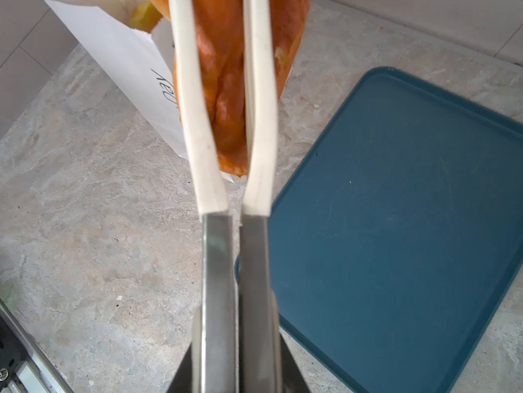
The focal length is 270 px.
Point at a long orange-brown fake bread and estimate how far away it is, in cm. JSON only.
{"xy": [218, 57], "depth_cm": 8.6}
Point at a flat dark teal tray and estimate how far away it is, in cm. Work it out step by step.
Location: (424, 226)
Edges: (324, 365), (471, 102)
Span in the image = √((471 - 324)² + (365 - 102)²) = 301 px
True span ≈ 38.3 cm
Distance = focal length × true span / span in the image = 270 × 38.3 / 301 = 34.4 cm
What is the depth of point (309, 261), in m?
0.367
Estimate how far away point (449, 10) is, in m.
0.407
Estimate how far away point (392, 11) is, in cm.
45.6
